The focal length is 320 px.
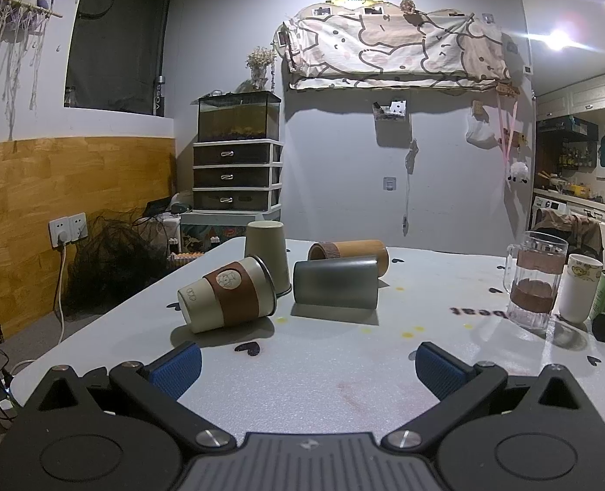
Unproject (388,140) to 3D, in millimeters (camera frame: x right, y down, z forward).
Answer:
(353, -444, 1276)

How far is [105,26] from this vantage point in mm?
924

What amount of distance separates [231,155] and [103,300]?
0.705m

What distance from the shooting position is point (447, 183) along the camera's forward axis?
4.137 feet

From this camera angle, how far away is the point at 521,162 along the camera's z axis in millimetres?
1138

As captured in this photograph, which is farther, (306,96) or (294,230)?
(294,230)

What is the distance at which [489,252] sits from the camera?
127.2 centimetres

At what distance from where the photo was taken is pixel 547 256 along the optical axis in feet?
1.147

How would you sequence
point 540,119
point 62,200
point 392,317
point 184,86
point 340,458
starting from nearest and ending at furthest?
point 340,458 < point 392,317 < point 62,200 < point 184,86 < point 540,119

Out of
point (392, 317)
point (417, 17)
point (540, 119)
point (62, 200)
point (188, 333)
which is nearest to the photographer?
point (188, 333)

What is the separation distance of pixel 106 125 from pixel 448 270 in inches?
48.52

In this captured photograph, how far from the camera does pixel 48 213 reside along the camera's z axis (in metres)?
0.788

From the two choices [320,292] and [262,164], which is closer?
[320,292]

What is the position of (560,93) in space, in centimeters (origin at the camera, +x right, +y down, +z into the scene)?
(243.3, -151.8, 210.3)

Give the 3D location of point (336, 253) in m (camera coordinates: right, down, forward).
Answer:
(0.052, 0.012, 0.497)

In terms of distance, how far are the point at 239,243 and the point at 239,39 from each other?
110.4 centimetres

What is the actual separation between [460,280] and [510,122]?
1.001 metres

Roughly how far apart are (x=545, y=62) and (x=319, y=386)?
2.865 m

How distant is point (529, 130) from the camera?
3.606 ft

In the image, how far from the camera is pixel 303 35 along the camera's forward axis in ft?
3.943

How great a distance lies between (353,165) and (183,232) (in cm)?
75.2

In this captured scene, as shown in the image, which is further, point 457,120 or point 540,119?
point 540,119

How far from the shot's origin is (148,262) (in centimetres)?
93.6
